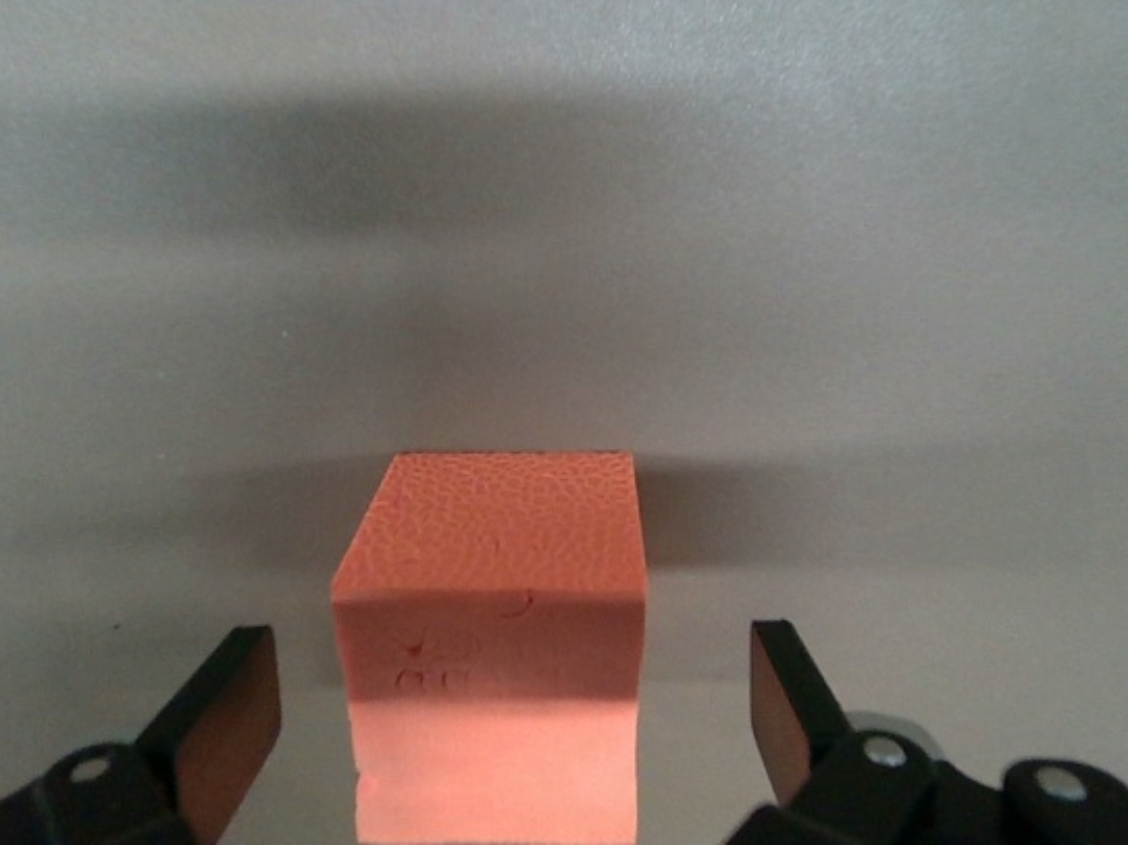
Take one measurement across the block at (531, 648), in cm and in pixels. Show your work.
Actual size ≈ 5.4 cm
Edge pixels: (340, 648), (642, 648)
Size in the image = 642 - 340 = 302 px
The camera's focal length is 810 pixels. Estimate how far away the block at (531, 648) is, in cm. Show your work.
Distance = focal length × actual size / size in the image = 810 × 5.4 / 302 = 14.5 cm
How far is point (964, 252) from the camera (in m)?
0.180
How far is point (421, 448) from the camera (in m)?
0.199
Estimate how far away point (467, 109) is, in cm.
17.3
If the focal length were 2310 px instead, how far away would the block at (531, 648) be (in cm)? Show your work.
Distance = focal length × actual size / size in the image = 2310 × 5.4 / 302 = 41.3 cm
